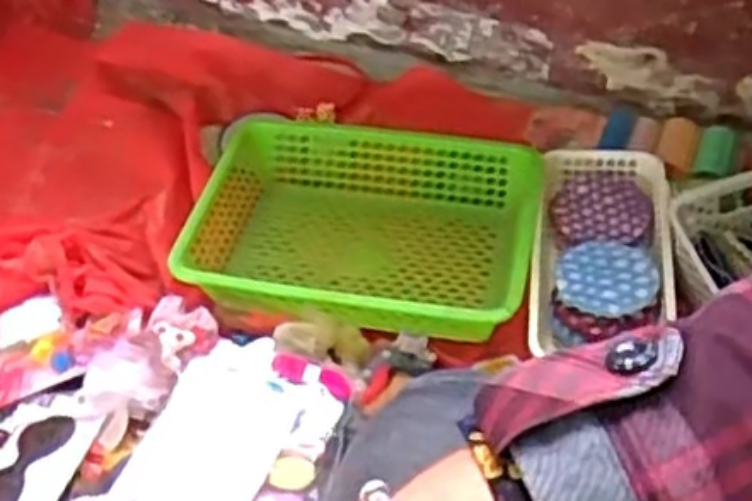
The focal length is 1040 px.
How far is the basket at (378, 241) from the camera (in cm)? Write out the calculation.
Edges: (195, 203), (533, 251)
Actual size ≈ 33.7 cm
Size in pixels = √((533 − 195)² + (251 − 203)²) = 341 px
Distance = focal length × actual size ÷ size in pixels = 1040 × 33.7 ÷ 341 = 102.8 cm
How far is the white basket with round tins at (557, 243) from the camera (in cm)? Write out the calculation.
Edges: (568, 150), (568, 346)
Actual size ≈ 19.0 cm
Size in pixels = 346 − 150 = 196 px
Distance = focal length × actual size ÷ size in pixels = 1040 × 19.0 ÷ 196 = 100.8 cm
